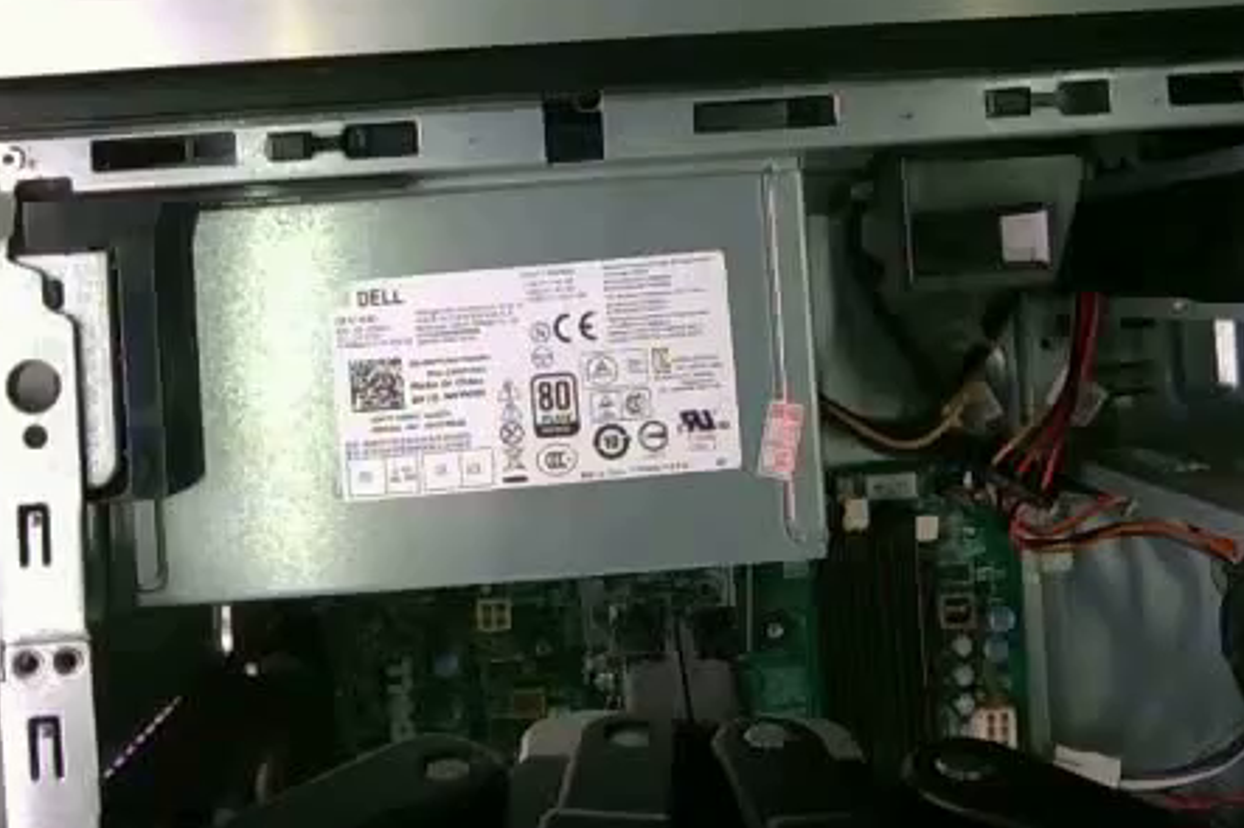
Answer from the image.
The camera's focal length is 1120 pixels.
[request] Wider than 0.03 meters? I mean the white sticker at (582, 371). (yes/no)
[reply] Yes.
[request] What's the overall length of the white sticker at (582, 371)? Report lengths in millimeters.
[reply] 76 millimeters.
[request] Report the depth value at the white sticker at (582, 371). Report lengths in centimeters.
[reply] 21.5 centimeters.
